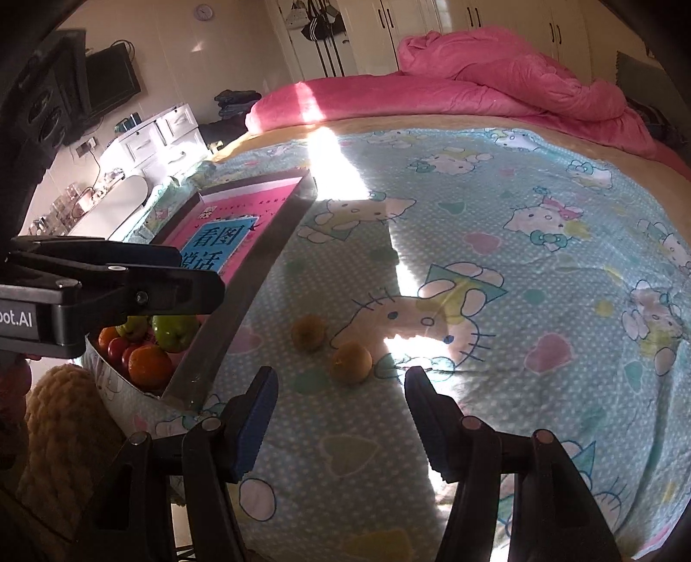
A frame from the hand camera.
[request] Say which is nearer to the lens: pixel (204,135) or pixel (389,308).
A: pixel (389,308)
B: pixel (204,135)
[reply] A
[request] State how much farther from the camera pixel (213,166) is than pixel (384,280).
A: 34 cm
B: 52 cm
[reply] A
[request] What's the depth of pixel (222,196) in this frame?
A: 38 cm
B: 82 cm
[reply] A
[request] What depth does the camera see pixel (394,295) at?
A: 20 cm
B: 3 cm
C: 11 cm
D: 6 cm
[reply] A
